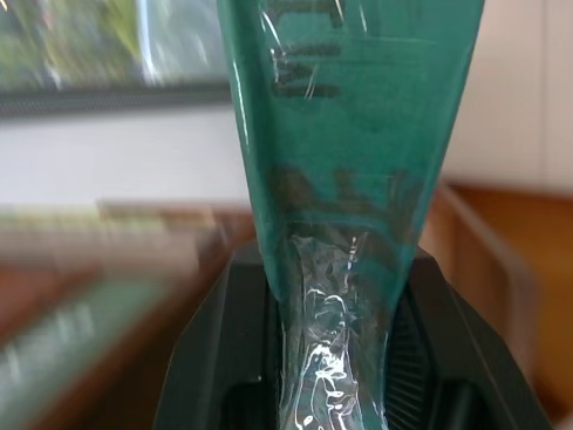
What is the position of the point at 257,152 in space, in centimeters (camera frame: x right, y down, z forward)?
(-0.5, -1.0, 7.1)

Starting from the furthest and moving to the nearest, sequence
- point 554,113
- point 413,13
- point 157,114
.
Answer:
point 157,114 → point 554,113 → point 413,13

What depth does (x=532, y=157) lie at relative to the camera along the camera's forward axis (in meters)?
0.34

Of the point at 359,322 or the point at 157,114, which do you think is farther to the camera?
the point at 157,114

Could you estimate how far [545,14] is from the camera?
0.31m

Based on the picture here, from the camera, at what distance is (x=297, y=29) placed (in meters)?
0.07

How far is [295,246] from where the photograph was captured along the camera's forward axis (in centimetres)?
7.4

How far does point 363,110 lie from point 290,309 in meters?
0.03

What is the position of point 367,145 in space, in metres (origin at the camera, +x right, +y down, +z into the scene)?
(0.012, -0.010, 0.069)

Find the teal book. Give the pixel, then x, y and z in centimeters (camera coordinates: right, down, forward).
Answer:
(350, 99), at (0.9, -1.7, 6.7)

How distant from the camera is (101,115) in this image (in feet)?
2.58

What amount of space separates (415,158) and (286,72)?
2.3 cm

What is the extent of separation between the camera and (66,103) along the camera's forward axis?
0.78 meters

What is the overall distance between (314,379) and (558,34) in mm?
321

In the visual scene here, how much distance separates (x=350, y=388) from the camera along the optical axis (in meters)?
0.08

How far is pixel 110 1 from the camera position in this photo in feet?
2.55

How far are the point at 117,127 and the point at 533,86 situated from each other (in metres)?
0.66

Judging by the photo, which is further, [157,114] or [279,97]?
[157,114]
